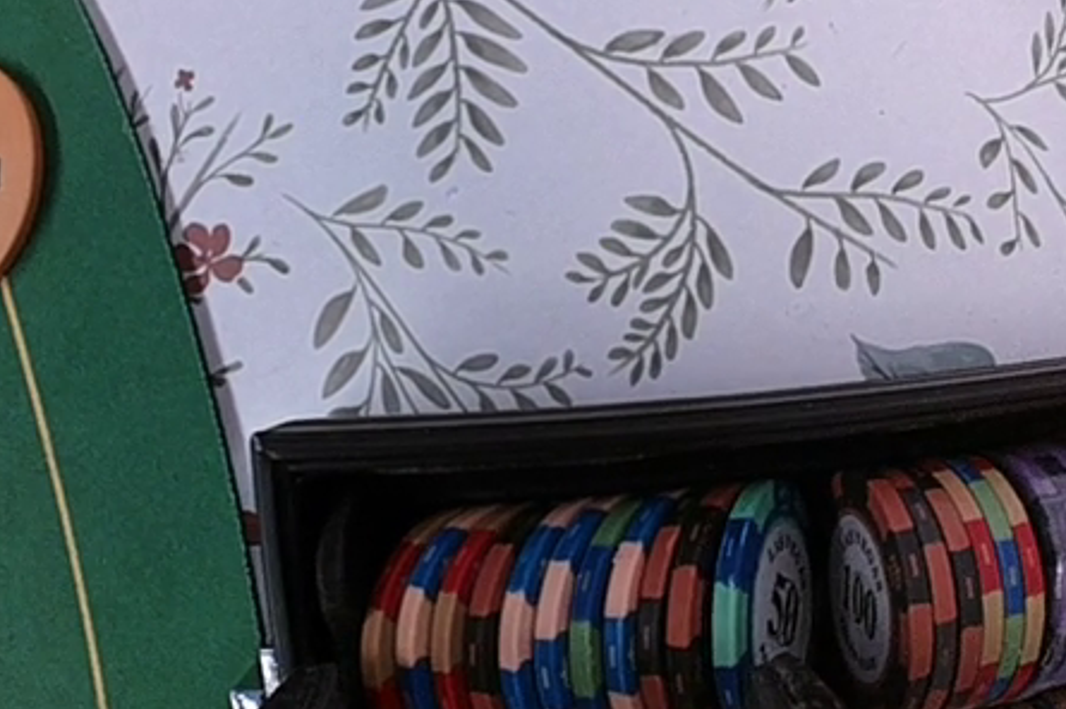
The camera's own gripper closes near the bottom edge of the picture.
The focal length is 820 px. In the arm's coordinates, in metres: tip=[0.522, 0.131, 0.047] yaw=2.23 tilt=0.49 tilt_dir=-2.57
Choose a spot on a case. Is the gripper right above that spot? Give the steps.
Case: at (724, 415)
Where the gripper would land: (549, 701)
Offset right in the image ≈ 0.024 m
Offset up in the image ≈ 0.034 m
Image right, in the arm's axes = (cos(yaw), sin(yaw)) = (cos(2.23), sin(2.23)) = (-0.612, 0.790)
Image up, in the arm's axes = (-sin(yaw), cos(yaw)) = (-0.790, -0.612)
Move = offset right × image right + offset up × image up = 0.024 × (-0.612, 0.790) + 0.034 × (-0.790, -0.612) = (-0.042, -0.002) m
New position = tip + move = (0.522, 0.131) + (-0.042, -0.002) = (0.480, 0.129) m
Distance to move = √((-0.042)² + (-0.002)²) = 0.042 m
Lined up (within 0.02 m)? 0.042 ≥ 0.02, so no
